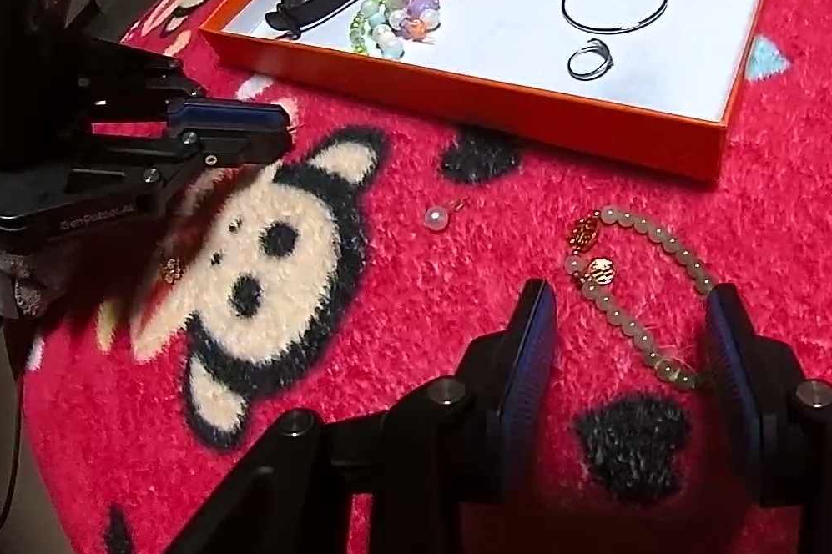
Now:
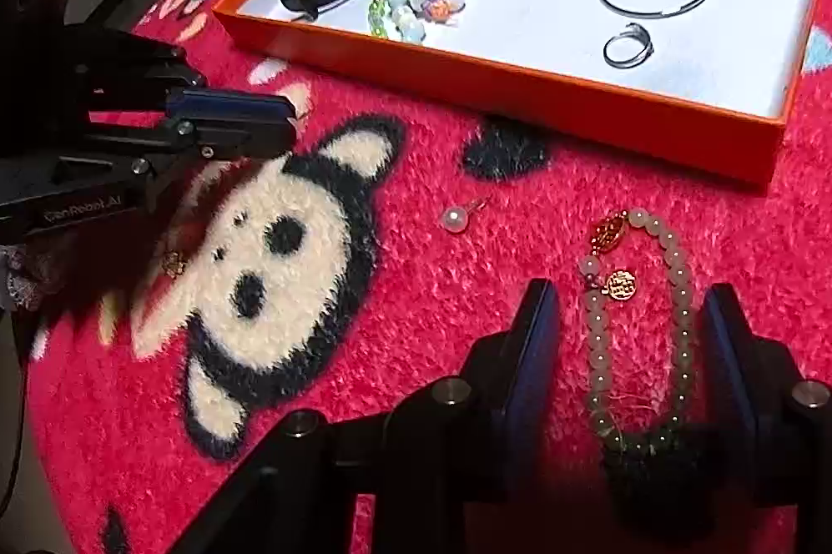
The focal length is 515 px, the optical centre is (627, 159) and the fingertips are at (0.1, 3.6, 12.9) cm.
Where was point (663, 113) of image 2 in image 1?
[619, 120]
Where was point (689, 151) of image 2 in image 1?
[644, 153]
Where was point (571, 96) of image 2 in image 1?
[537, 106]
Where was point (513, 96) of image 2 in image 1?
[485, 107]
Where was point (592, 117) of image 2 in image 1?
[557, 124]
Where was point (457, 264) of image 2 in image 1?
[439, 259]
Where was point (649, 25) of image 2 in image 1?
[609, 40]
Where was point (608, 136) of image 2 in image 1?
[572, 141]
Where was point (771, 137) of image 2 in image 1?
[716, 138]
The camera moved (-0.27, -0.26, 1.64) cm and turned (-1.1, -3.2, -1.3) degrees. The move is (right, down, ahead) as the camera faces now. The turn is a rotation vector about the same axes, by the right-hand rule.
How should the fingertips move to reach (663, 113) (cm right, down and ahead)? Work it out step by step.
Same point in image 1: (619, 120)
Lens distortion: small
With the camera's turn undone = (619, 120) rotated by (1.1, 3.2, 1.3) degrees = (649, 110)
Shift in x = 649 - 663 = -14 px
Pixels from centre = 649 - 627 = 22 px
Depth = (focal length * move right - pixels from centre * move ahead) / shift = (515 * (-0.27) - 22 * 1.64) / (-14) = (-139.05 - 36.08) / (-14) = -175.13 / (-14) = 12.5 cm
Right of the camera = (x - centre x) * depth / focal length = (663 - 627) * 12.5 / 515 = 0.9 cm
Down from the camera = (y - centre y) * depth / focal length = (113 - 159) * 12.5 / 515 = -1.1 cm
Offset = (right, down, depth) - fingertips = (0.9, -1.1, 12.5) - (0.1, 3.6, 12.9) = (0.8, -4.7, -0.4) cm
Would the fingertips close on that exact spot? no
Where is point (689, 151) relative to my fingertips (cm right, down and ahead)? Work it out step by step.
Same point in image 1: (644, 153)
Lens distortion: small
With the camera's turn undone = (644, 153) rotated by (1.1, 3.2, 1.3) degrees = (673, 144)
Shift in x = 673 - 689 = -16 px
Pixels from centre = 673 - 627 = 46 px
Depth = (focal length * move right - pixels from centre * move ahead) / shift = (515 * (-0.27) - 46 * 1.64) / (-16) = (-139.05 - 75.44) / (-16) = -214.49 / (-16) = 13.4 cm
Right of the camera = (x - centre x) * depth / focal length = (689 - 627) * 13.4 / 515 = 1.6 cm
Down from the camera = (y - centre y) * depth / focal length = (151 - 159) * 13.4 / 515 = -0.2 cm
Offset = (right, down, depth) - fingertips = (1.6, -0.2, 13.4) - (0.1, 3.6, 12.9) = (1.5, -3.8, 0.5) cm
Would the fingertips close on that exact spot? no
